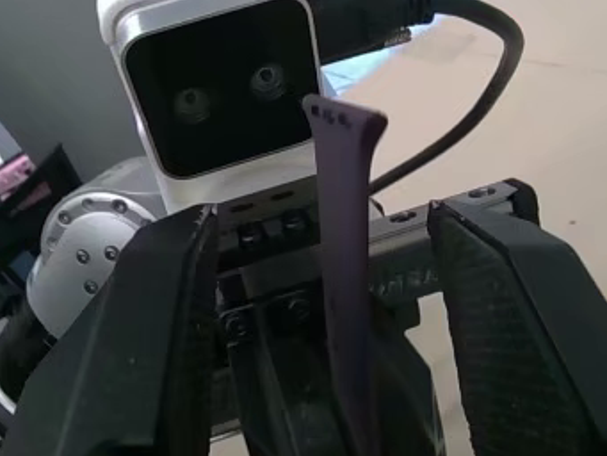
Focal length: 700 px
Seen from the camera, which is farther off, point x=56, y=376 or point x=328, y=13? point x=328, y=13
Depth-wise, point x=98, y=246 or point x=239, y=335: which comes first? point x=239, y=335
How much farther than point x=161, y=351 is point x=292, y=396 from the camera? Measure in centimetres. 6
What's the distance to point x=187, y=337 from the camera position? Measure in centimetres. 7
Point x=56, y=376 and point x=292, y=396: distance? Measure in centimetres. 7
